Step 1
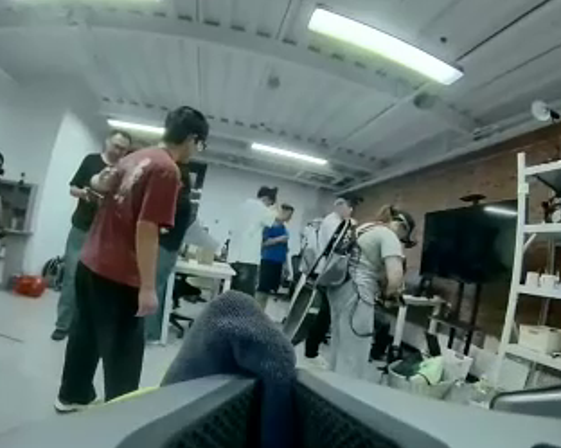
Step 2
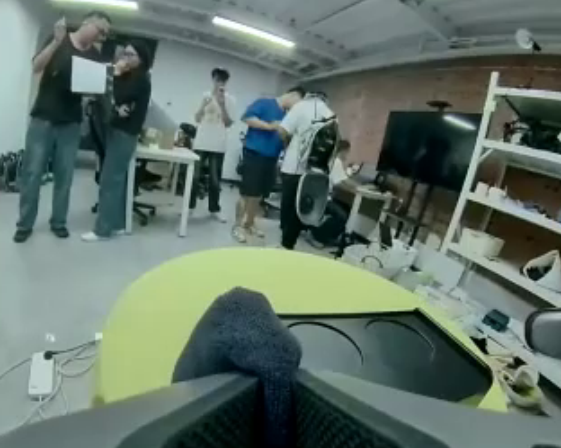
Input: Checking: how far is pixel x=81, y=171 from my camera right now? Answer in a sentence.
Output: I'd estimate 4.20 m.
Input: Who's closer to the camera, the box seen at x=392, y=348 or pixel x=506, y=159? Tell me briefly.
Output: Looks like the box seen at x=392, y=348.
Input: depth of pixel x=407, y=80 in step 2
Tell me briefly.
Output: 3.52 m, roughly.
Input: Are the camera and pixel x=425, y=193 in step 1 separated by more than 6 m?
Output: Nope.
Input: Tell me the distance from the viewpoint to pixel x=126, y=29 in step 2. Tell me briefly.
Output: Roughly 3.92 m from the viewpoint.
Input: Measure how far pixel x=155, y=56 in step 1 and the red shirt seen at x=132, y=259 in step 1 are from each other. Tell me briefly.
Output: Around 2.91 m.
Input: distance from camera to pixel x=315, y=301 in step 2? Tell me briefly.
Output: About 0.51 m from the camera.
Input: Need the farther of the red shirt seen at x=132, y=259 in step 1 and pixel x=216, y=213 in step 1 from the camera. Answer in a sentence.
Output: I think pixel x=216, y=213 in step 1.
